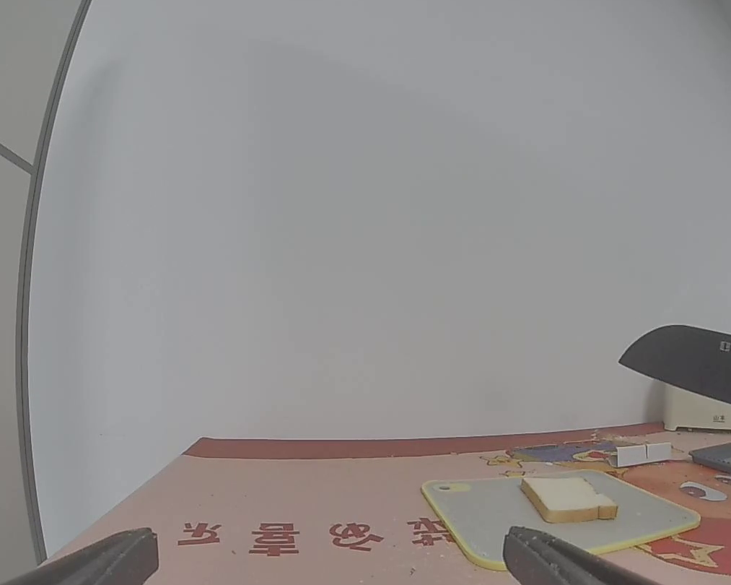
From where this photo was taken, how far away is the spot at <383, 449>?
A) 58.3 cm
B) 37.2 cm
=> A
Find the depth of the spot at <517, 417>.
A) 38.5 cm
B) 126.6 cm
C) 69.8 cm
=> C
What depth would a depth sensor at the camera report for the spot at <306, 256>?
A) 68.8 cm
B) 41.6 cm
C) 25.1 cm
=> A
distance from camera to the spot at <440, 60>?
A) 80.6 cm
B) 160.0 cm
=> A
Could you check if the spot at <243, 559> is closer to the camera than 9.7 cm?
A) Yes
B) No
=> B
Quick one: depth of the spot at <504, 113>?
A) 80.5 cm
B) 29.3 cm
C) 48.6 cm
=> A
